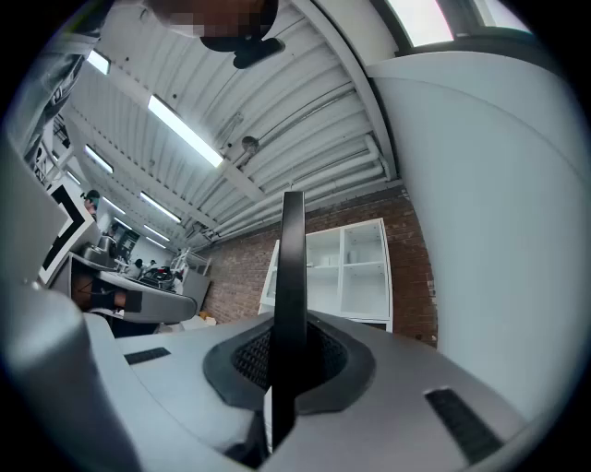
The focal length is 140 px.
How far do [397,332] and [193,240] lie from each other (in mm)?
5121

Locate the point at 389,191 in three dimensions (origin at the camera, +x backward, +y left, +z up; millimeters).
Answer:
(-1366, -1042, 525)

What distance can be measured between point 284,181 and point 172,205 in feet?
9.704

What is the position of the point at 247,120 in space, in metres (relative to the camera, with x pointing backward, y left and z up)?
(-1.352, 0.605, 1.433)

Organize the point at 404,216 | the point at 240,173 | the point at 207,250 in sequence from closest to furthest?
the point at 404,216 → the point at 240,173 → the point at 207,250

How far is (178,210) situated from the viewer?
3.067m

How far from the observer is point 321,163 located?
1.680 meters

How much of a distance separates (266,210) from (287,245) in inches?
83.87

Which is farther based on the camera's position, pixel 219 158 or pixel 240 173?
pixel 240 173

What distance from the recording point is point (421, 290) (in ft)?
2.490

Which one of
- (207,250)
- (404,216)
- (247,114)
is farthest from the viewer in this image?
(207,250)

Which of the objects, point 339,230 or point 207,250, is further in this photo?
point 207,250

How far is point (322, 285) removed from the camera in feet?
3.848

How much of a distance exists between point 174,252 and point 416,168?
7098 mm

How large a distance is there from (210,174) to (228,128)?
96.1 cm

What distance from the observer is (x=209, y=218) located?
324.3cm

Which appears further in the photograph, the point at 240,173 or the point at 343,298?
the point at 240,173

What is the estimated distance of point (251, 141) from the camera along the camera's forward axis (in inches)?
46.33

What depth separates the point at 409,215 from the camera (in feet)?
3.595

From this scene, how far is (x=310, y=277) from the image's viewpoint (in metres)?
1.222

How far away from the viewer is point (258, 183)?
7.032 feet

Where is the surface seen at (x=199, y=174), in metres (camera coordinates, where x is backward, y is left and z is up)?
(-2.115, 1.779, 1.151)

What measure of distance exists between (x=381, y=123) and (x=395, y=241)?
3.658 ft

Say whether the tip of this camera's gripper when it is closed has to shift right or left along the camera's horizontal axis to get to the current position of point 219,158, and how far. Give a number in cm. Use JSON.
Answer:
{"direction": "left", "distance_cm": 87.2}

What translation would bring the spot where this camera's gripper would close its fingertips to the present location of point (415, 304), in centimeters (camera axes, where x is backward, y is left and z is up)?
(-63.4, -82.7, -41.2)

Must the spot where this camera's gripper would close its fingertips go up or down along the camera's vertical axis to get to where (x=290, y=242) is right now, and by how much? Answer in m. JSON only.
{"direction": "up", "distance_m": 0.049}

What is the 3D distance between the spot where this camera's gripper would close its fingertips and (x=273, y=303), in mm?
1076
